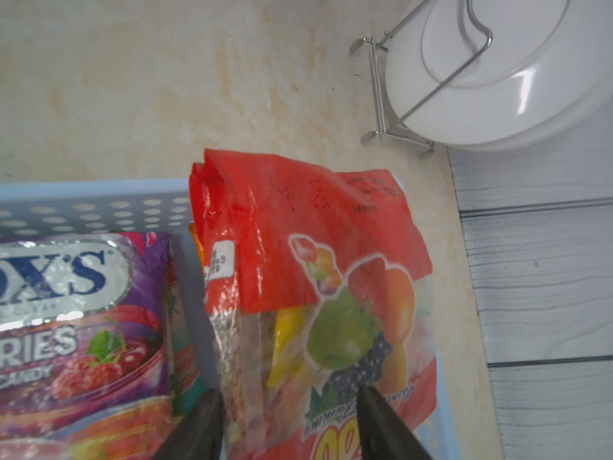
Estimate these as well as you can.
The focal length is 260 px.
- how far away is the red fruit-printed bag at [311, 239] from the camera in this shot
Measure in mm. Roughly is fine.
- ~99 millimetres.
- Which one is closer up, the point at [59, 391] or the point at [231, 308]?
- The point at [231, 308].
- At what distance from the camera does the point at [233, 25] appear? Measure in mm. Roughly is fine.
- ~261 millimetres.
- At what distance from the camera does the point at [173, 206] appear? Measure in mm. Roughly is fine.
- ~142 millimetres.
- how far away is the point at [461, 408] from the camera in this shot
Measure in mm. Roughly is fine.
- ~336 millimetres.
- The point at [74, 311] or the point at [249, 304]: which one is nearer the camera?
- The point at [249, 304].
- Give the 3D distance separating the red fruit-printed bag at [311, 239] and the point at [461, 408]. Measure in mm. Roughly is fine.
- ~377 millimetres.
